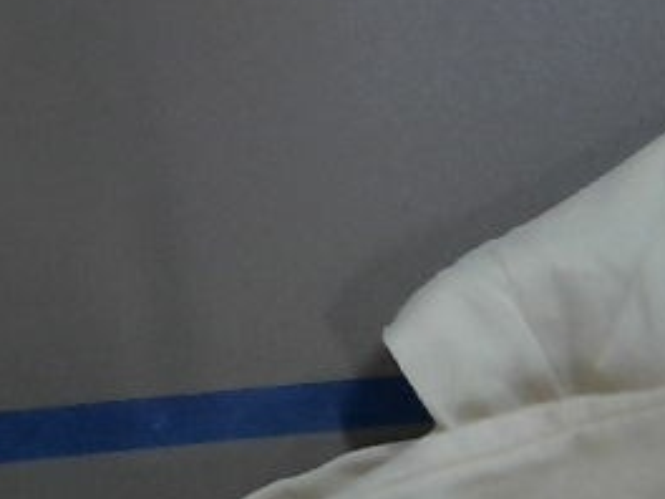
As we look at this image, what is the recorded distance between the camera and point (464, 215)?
0.26 meters

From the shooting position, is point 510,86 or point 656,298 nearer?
point 656,298

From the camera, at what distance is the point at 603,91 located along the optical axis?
0.27 meters

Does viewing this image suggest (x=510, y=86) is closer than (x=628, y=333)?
No

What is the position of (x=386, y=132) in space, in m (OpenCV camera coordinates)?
(0.012, -0.026, 0.262)

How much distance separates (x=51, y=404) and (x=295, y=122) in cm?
8.1

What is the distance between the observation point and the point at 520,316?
0.791 ft

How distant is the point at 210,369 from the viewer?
24.4 centimetres

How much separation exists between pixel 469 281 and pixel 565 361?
0.079ft

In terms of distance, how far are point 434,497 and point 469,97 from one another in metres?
0.09

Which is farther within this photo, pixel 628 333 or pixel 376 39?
pixel 376 39

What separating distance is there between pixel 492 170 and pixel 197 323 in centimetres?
7.3

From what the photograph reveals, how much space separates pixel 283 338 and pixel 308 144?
0.142 feet

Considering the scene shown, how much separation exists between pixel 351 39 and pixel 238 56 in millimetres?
26

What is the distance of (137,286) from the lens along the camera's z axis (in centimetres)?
24.6

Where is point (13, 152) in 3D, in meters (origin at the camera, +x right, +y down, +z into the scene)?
(-0.069, -0.021, 0.249)

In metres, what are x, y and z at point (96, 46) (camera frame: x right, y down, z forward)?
(-0.053, -0.045, 0.257)

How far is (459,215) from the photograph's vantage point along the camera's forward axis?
26.0cm

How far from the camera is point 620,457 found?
0.23 m

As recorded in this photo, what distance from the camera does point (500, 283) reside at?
242 millimetres

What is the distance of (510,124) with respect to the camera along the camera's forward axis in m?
0.27
